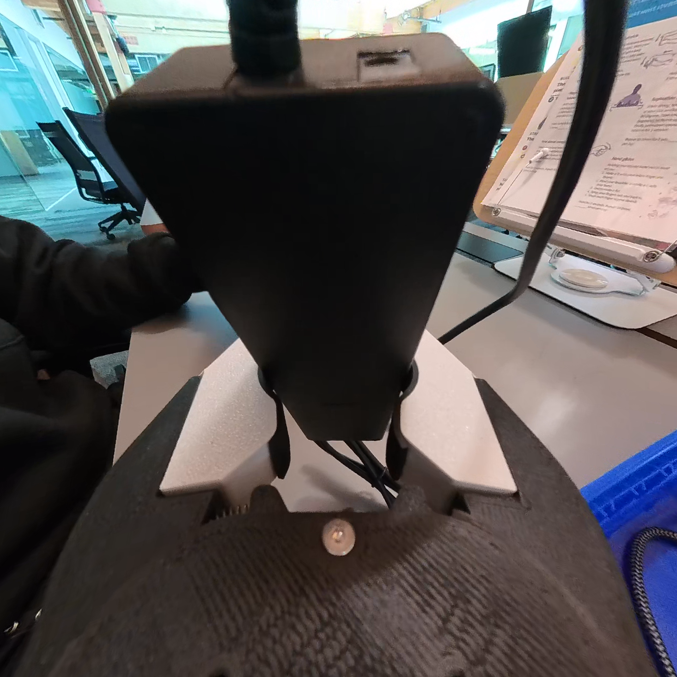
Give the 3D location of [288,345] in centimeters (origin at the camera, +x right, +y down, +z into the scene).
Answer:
(-1.4, 0.2, 7.9)

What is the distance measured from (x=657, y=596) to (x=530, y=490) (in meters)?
0.211

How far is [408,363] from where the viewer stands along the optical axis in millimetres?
89

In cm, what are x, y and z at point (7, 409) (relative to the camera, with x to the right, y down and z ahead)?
(-27.4, 5.9, 23.5)

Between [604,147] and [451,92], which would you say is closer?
[451,92]

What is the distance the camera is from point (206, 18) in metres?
4.484

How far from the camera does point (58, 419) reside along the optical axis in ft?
0.882

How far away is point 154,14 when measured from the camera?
4.303 metres

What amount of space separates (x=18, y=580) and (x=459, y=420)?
1.060ft

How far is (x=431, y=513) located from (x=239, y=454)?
0.044 metres

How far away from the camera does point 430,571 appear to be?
0.046 metres

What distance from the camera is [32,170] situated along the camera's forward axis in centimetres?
395.4

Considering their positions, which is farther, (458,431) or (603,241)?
(603,241)

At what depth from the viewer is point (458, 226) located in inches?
1.94

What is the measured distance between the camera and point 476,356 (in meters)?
0.330

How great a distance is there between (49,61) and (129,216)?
3722mm

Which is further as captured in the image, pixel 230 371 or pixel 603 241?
pixel 603 241

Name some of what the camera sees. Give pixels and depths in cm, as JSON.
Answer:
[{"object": "black hub", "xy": [304, 219], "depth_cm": 4.9}, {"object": "printed page", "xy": [622, 146], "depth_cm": 32.7}]
